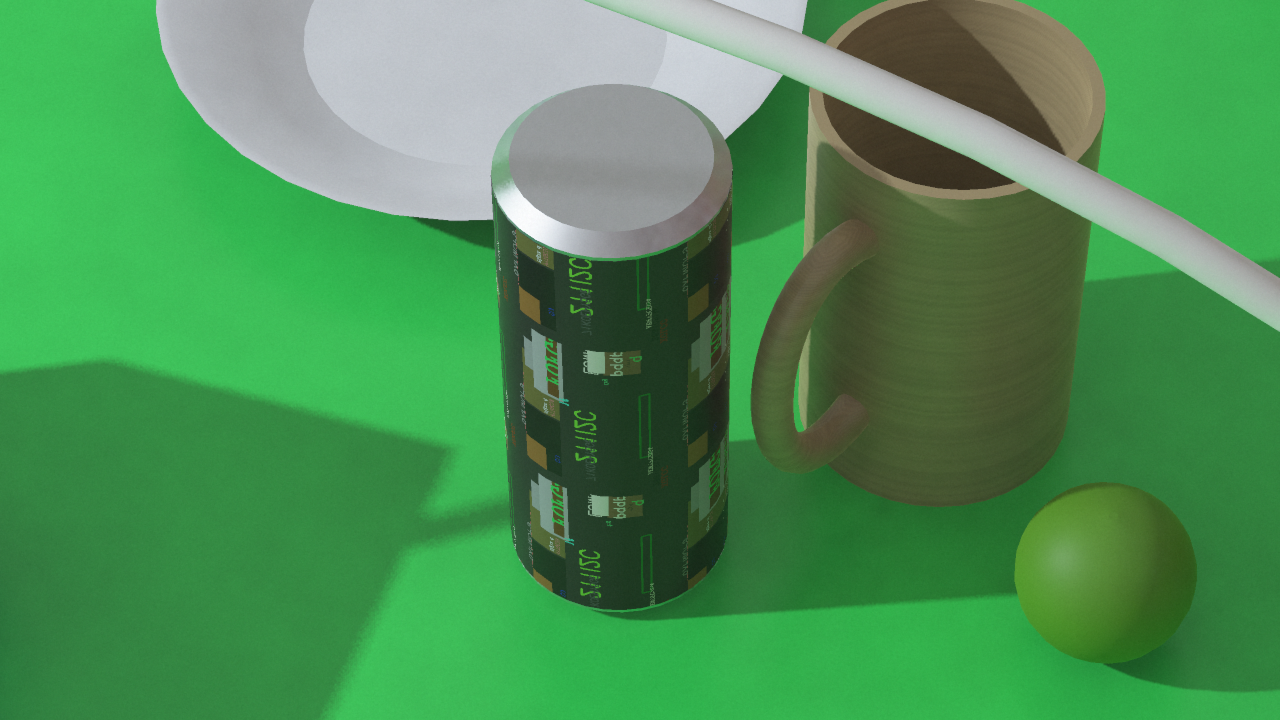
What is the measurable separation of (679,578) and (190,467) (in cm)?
13.1

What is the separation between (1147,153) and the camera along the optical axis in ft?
3.26

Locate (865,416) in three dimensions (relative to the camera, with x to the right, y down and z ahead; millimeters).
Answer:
(55, 14, 895)

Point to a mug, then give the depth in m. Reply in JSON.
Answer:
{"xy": [934, 271], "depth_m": 0.849}

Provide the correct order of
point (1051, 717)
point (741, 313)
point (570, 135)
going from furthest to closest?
point (741, 313) > point (1051, 717) > point (570, 135)

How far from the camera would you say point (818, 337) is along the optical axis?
895mm

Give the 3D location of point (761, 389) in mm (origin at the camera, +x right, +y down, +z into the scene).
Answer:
(28, 7, 850)

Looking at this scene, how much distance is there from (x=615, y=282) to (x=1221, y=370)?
0.692 ft

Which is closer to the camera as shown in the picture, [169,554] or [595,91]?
[595,91]

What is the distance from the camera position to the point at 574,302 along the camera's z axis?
0.81 metres

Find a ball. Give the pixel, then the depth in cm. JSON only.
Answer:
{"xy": [1105, 572], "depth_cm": 85.2}

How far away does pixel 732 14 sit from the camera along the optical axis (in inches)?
24.64

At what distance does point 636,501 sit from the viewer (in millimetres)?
857

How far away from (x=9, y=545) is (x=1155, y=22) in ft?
1.15

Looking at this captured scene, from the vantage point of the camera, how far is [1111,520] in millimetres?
856

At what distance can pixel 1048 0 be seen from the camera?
3.385 feet

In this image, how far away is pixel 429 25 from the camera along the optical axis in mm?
1022

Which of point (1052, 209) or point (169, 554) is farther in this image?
point (169, 554)

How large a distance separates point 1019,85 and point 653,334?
5.09 inches
